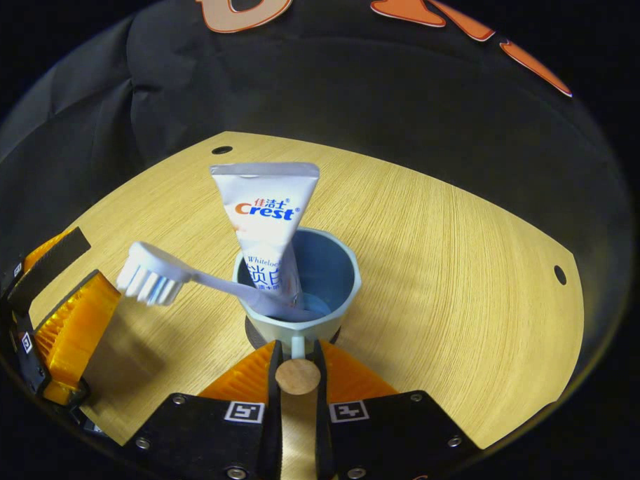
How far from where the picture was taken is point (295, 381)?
87mm

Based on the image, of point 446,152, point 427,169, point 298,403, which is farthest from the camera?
point 427,169

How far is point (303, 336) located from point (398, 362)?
11.4cm

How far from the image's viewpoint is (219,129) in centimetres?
52.7

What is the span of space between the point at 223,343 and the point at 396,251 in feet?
0.708

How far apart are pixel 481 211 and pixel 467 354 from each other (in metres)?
0.278

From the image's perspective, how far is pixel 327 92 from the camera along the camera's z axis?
14.10 inches

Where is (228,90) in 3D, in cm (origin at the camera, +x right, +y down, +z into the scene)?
(-21.1, -43.1, 40.2)

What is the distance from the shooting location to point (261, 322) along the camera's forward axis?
0.110m

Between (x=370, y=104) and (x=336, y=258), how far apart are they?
37.4 cm

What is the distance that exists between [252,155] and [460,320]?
1.565 feet

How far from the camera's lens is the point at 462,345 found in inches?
6.66

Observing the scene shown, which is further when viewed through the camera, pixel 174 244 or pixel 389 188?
pixel 389 188

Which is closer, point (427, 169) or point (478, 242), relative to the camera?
point (478, 242)

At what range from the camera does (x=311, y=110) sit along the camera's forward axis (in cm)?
41.2

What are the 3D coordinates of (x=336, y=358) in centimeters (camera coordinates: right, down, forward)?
(1.1, 7.5, 11.0)

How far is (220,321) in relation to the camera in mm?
186

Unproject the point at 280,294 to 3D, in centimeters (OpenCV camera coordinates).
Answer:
(-2.1, 3.3, 11.4)

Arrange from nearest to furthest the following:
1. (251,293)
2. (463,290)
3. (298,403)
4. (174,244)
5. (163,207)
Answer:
(251,293)
(298,403)
(463,290)
(174,244)
(163,207)

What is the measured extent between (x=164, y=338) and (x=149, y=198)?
0.312 meters

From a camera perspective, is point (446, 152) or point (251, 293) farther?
point (446, 152)

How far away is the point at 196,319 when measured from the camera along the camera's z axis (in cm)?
18.5

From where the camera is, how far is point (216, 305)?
198 millimetres
